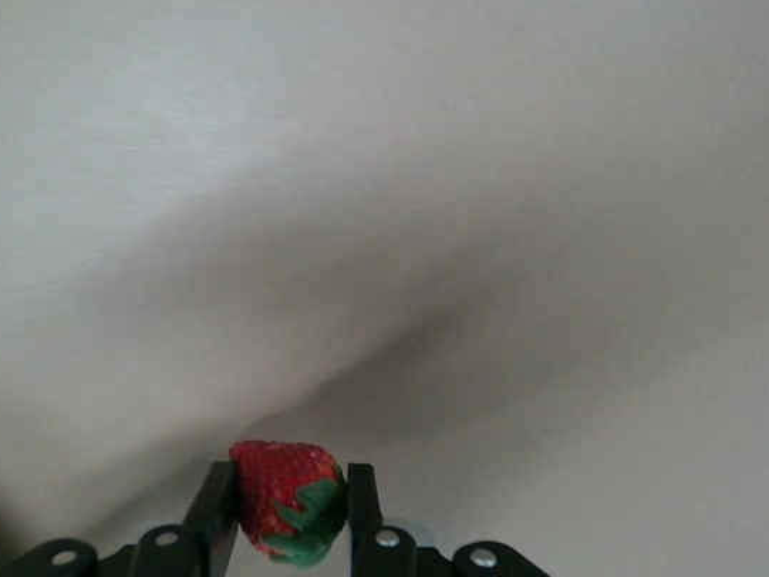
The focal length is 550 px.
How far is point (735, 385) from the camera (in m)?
0.199
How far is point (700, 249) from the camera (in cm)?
18.9
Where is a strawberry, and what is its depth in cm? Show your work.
Position in the image: (284, 499)
Endpoints: (287, 444), (287, 563)
Span in the image = 563 - 444 = 119 px
Physical span ≈ 3.0 cm
Distance from the camera = focal length × physical span / span in the image = 550 × 3.0 / 119 = 13.9 cm
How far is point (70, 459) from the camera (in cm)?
17.7
